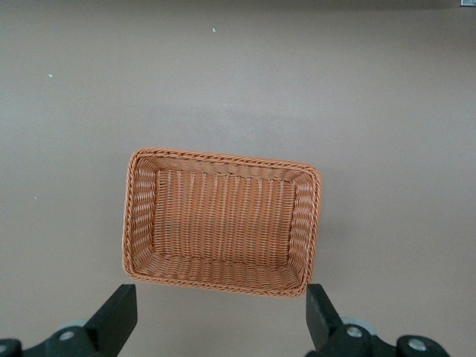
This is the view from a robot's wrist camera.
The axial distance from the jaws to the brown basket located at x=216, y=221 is 41 centimeters.
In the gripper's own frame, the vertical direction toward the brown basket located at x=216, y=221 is down.
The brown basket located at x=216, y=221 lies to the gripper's left.
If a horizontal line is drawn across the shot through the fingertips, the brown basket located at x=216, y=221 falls above it.
